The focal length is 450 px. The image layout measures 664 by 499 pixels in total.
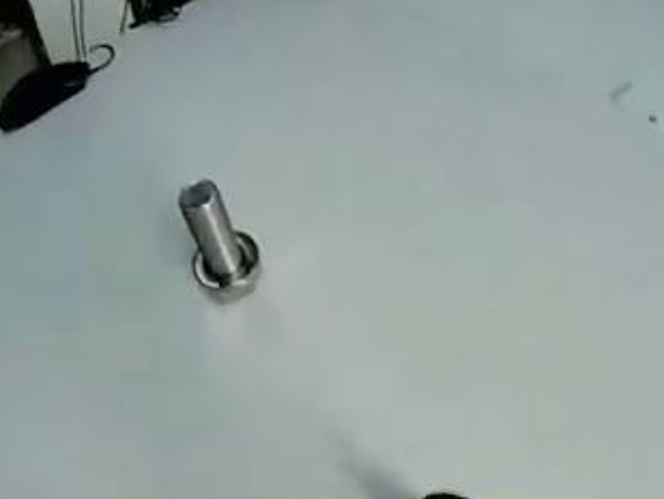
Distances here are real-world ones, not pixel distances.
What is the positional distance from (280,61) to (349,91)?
0.255 ft

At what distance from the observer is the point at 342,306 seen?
0.738 ft

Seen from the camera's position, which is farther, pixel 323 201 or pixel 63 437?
pixel 323 201

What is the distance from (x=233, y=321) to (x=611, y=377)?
19.5 centimetres

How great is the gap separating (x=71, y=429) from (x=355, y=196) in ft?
0.670

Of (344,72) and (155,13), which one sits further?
(155,13)

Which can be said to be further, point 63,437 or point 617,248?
point 617,248

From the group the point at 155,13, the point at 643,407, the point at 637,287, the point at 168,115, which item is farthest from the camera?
the point at 155,13

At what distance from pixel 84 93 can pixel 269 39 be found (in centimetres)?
18.3

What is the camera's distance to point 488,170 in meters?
0.276

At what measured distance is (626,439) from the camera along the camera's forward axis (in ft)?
0.564

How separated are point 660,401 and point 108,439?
0.283 m

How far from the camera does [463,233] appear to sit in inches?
9.74

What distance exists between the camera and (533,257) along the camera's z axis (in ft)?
0.774

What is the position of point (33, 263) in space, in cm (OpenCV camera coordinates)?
(-20.3, 0.1, 25.9)

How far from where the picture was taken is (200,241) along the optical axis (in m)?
0.200

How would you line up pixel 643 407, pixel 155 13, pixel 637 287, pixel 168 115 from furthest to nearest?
pixel 155 13 → pixel 168 115 → pixel 637 287 → pixel 643 407

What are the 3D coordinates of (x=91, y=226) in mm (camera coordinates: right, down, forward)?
(-160, -19, 271)

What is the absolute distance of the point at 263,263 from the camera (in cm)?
24.3

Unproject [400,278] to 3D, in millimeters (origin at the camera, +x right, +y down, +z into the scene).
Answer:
(35, 15, 232)

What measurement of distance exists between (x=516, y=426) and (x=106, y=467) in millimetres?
198

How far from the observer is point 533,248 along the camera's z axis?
239mm

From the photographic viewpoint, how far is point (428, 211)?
0.844 ft
